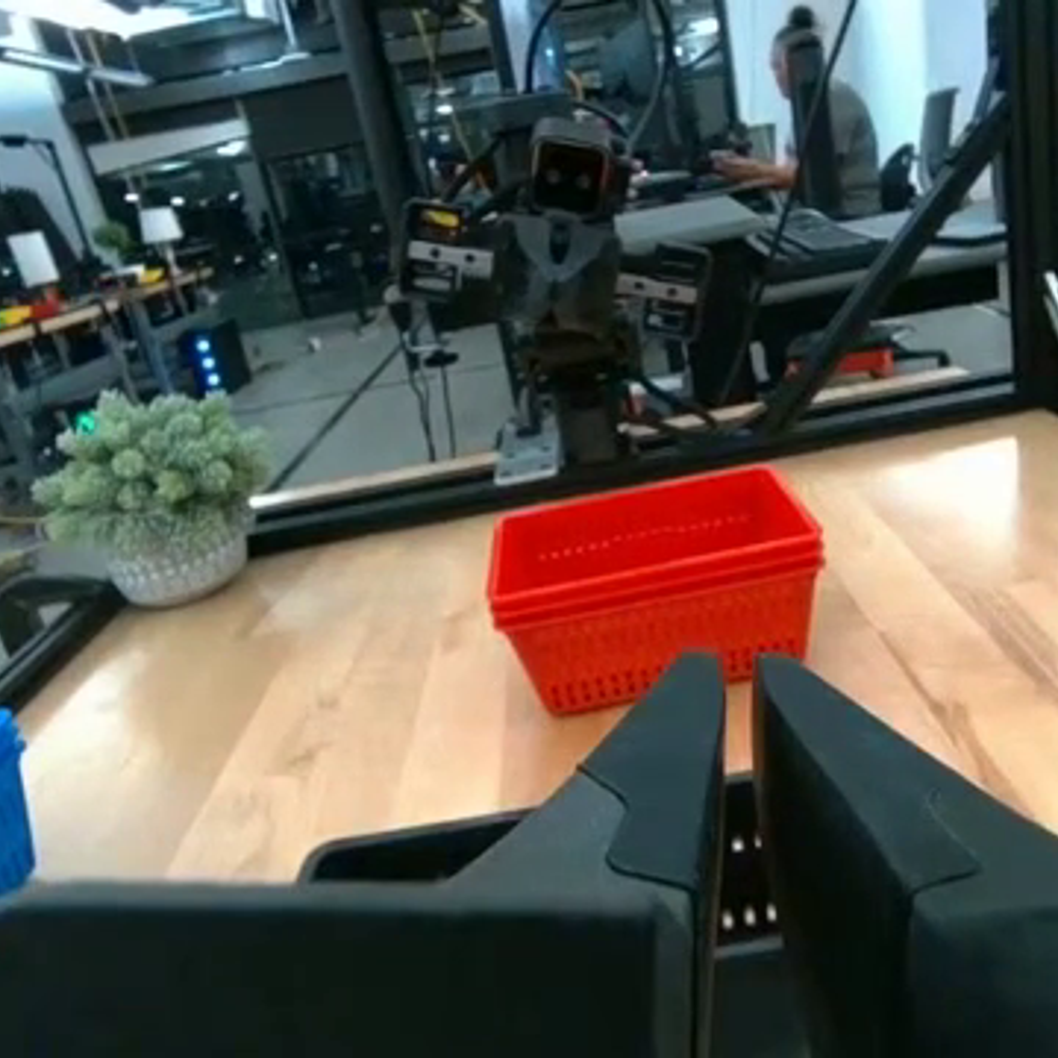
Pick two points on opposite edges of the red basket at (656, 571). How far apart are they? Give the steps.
True span ≈ 14.8 cm
Edges: (494, 622), (820, 558)
Span in pixels = √((820 − 494)² + (622 − 558)²) = 332 px
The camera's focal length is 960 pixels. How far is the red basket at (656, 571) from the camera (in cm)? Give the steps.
Distance = focal length × true span ÷ span in pixels = 960 × 14.8 ÷ 332 = 42.8 cm
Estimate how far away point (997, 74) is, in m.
0.695
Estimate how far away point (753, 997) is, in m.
0.279
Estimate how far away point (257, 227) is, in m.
4.371
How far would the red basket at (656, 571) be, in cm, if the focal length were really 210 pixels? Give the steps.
Distance = focal length × true span ÷ span in pixels = 210 × 14.8 ÷ 332 = 9.4 cm
